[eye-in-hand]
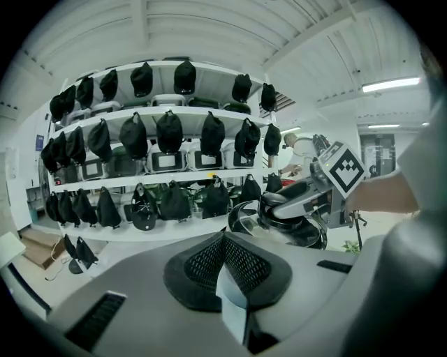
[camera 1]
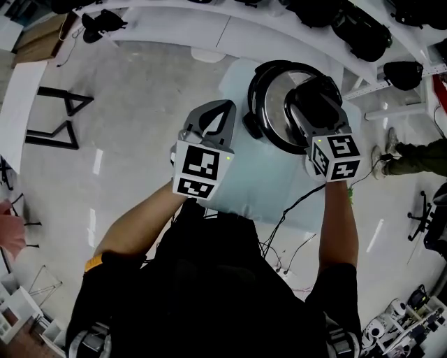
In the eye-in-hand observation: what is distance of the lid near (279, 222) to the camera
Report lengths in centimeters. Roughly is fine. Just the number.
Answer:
19
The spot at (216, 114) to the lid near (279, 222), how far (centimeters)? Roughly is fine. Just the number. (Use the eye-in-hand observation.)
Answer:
70
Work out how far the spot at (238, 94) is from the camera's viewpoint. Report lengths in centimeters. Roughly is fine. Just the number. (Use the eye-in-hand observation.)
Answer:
67
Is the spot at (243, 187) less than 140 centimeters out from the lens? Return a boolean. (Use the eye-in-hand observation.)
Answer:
true
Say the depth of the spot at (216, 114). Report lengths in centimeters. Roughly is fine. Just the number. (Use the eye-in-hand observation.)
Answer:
63
